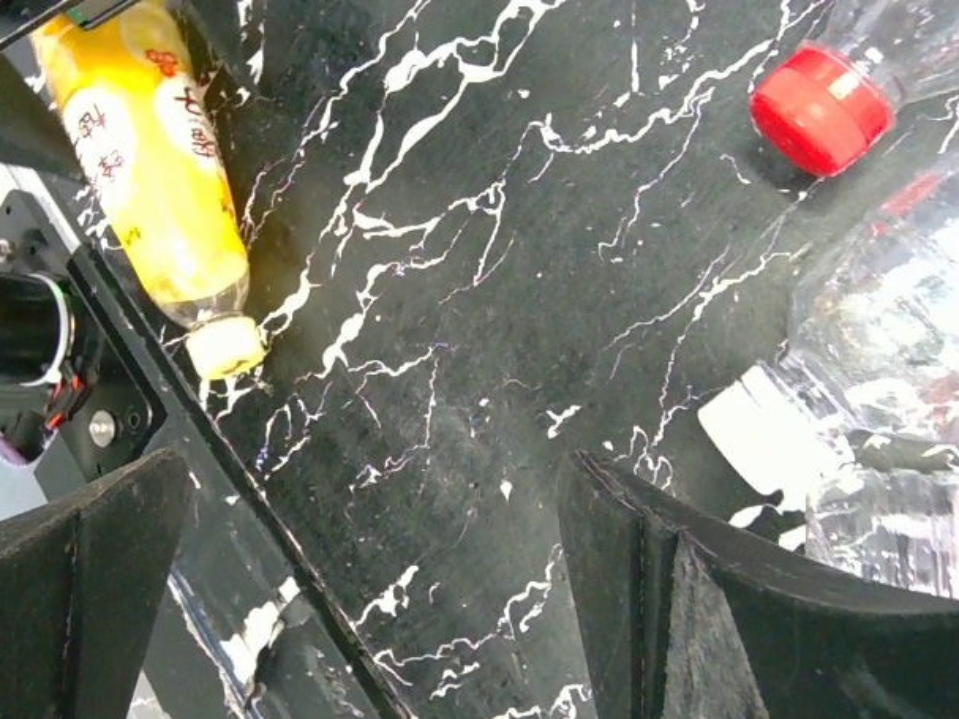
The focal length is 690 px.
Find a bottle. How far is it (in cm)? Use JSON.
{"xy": [124, 87], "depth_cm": 30.0}
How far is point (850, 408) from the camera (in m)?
0.17
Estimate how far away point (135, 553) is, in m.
0.12
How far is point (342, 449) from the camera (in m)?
0.30
